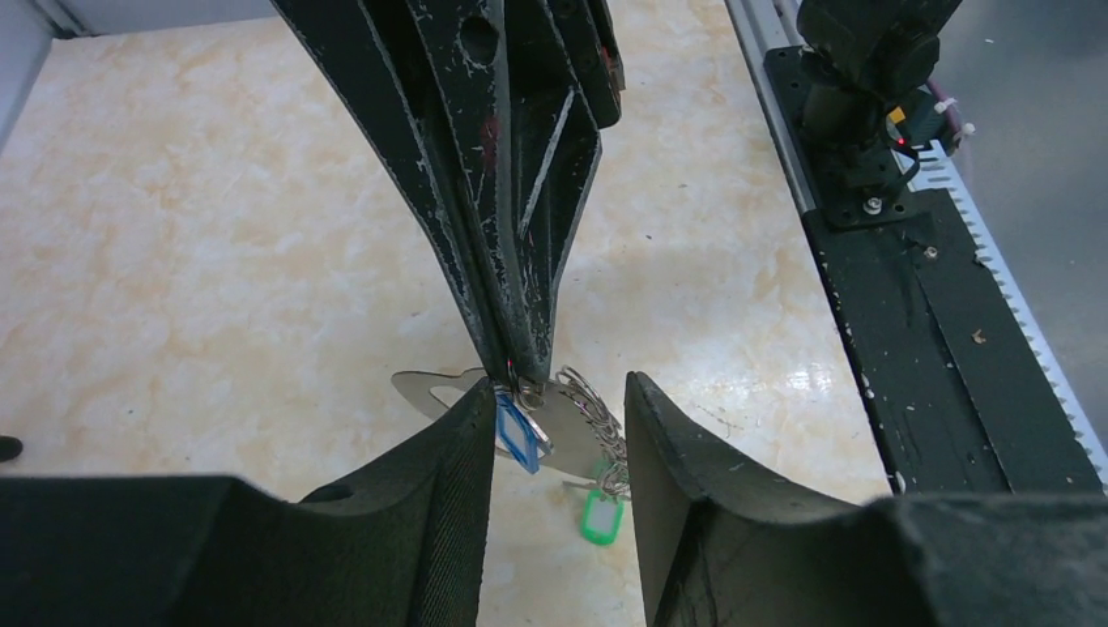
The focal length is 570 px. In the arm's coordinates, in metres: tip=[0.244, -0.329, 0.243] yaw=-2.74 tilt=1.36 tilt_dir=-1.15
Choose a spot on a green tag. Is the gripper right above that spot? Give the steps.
Green tag: pixel (601, 519)
Where the gripper would land: (570, 414)
Offset right in the image ≈ 0.001 m
Offset up in the image ≈ 0.000 m
Image right, in the arm's axes = (cos(yaw), sin(yaw)) = (cos(-2.74), sin(-2.74)) = (-0.920, -0.391)
Image up, in the arm's axes = (-sin(yaw), cos(yaw)) = (0.391, -0.920)
Move = offset right × image right + offset up × image up = 0.001 × (-0.920, -0.391) + 0.000 × (0.391, -0.920) = (-0.001, 0.000) m
Goal = tip + move = (0.244, -0.329) + (-0.001, 0.000) = (0.243, -0.329) m
Length of the move = √((-0.001)² + 0.000²) = 0.001 m
Lined up (within 0.02 m)? 0.001 < 0.02, so yes
